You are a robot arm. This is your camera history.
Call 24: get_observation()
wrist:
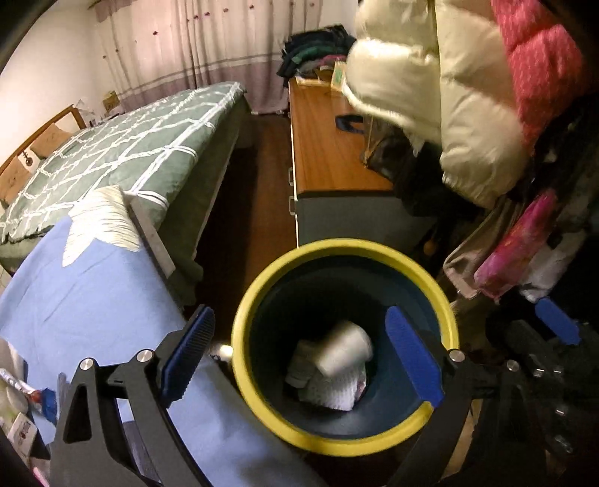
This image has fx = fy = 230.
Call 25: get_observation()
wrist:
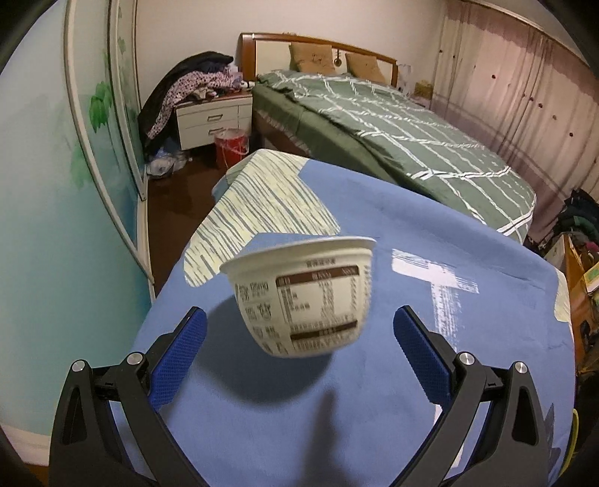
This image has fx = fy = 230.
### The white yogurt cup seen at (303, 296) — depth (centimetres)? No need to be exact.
Roughly 10 centimeters.

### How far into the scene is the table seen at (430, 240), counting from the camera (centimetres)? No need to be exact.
Roughly 23 centimeters.

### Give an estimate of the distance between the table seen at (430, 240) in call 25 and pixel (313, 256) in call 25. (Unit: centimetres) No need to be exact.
19 centimeters

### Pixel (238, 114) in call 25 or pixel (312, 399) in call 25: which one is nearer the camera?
Pixel (312, 399) in call 25 sits closer.

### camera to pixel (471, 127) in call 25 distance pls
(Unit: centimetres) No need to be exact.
Looks like 196 centimeters.

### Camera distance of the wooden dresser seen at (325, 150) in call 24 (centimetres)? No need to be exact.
67 centimeters.

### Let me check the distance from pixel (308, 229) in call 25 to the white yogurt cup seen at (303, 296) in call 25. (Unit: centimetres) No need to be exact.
13 centimeters or so.

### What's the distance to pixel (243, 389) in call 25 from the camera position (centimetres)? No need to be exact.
About 13 centimeters from the camera.

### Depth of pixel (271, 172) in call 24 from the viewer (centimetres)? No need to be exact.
The camera is 175 centimeters from pixel (271, 172) in call 24.

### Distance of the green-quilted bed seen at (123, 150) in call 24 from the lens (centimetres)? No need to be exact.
Its depth is about 85 centimeters.

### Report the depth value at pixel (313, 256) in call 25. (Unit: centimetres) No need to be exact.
Depth: 10 centimeters.

